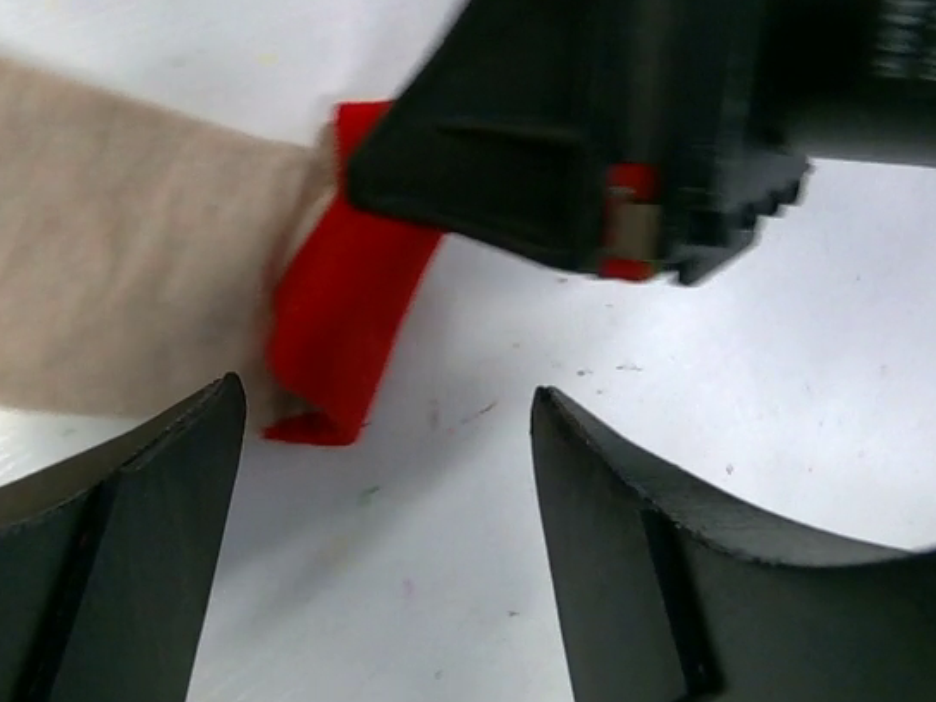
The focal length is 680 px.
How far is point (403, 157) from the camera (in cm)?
16.2
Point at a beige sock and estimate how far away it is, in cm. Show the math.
Position in the image: (78, 245)
Edge pixels: (73, 412), (100, 92)
Span in pixels = √((100 - 73)² + (412 - 92)²) = 321 px
Actual span ≈ 8.1 cm
Distance = focal length × actual span / span in pixels = 680 × 8.1 / 321 = 17.2 cm
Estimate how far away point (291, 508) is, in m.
0.186
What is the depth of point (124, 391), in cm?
17.0
